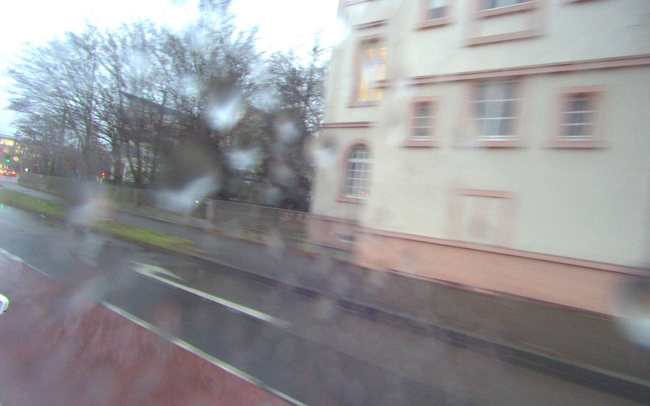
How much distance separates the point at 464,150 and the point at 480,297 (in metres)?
3.21

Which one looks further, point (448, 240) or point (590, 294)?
point (448, 240)

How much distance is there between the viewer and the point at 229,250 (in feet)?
31.8

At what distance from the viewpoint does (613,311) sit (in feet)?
20.5

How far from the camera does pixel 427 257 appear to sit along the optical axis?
816 centimetres

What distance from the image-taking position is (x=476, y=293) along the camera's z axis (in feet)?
24.3

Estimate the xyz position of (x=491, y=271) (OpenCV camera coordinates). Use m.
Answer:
(3.65, 1.45, 7.38)

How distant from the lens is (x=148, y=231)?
460 inches

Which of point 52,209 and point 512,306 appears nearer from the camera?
point 512,306

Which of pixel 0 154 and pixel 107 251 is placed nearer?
pixel 107 251

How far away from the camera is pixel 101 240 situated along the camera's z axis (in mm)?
9791

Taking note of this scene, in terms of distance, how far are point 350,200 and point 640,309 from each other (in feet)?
29.9

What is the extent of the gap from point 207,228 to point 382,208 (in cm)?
763

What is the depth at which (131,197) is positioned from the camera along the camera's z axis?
17.4 m

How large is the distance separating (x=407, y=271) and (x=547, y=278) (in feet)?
9.57

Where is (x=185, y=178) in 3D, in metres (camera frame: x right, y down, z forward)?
(-11.02, -1.88, 27.18)

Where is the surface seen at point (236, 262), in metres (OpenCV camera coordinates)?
(-2.12, 1.37, 8.13)

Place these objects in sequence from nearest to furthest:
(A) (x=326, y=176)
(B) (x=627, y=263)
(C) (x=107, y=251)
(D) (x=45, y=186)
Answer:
1. (B) (x=627, y=263)
2. (C) (x=107, y=251)
3. (A) (x=326, y=176)
4. (D) (x=45, y=186)

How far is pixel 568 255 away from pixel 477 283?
181 cm

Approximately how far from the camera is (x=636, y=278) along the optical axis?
6.12 meters

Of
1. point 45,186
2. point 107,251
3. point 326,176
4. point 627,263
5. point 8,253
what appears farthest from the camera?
point 45,186

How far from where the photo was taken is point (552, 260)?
22.2 feet

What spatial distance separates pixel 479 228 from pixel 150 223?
12.7 m
